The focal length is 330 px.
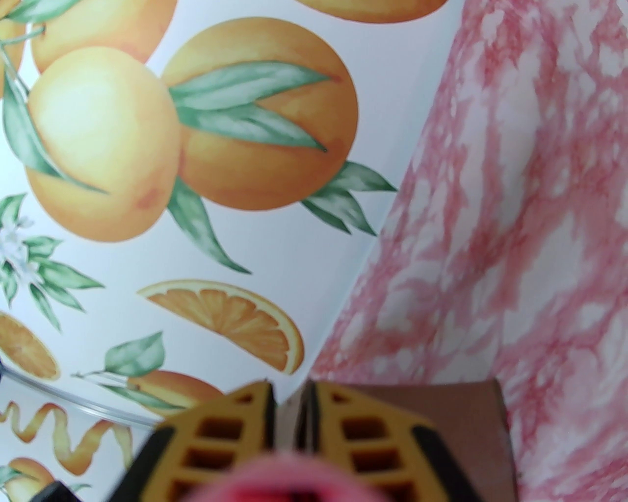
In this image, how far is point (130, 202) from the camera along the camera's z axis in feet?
1.46

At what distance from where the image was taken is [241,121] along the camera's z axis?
401mm

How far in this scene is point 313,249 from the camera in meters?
0.51

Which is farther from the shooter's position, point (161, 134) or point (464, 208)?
point (161, 134)

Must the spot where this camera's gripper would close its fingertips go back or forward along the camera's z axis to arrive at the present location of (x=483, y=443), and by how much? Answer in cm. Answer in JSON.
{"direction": "forward", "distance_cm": 6.6}

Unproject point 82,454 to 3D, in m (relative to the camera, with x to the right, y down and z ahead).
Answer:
(-0.615, 0.637, 0.601)

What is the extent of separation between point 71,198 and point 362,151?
0.46 metres

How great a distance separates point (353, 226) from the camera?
49.6cm

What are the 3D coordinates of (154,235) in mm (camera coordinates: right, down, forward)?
(-217, 0, 477)

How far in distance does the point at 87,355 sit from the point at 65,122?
21.87 inches

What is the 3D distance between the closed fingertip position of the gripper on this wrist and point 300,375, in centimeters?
65.1

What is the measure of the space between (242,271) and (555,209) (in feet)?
1.48

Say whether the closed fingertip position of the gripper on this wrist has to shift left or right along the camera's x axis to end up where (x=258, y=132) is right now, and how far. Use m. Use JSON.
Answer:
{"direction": "left", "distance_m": 0.049}

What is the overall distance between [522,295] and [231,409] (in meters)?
0.23

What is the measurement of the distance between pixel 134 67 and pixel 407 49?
361 mm

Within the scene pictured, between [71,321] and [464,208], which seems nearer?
[464,208]

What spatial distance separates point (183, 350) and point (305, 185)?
1.409 ft

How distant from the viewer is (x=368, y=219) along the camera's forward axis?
490 millimetres

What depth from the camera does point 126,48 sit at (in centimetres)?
32.8

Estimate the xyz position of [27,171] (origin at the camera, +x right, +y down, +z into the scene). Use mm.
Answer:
(-447, -107, 390)

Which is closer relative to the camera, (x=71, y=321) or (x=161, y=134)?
(x=161, y=134)

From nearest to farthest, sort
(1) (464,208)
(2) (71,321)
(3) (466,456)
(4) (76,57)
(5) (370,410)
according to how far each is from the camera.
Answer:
(5) (370,410) → (3) (466,456) → (1) (464,208) → (4) (76,57) → (2) (71,321)

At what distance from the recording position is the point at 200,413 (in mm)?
67

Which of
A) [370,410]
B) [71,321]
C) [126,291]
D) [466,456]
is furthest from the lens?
[71,321]

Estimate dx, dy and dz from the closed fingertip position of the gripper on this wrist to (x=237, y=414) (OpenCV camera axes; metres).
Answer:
(-0.016, -0.006, -0.022)

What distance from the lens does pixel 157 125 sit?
0.39 metres

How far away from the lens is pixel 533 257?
0.20 meters
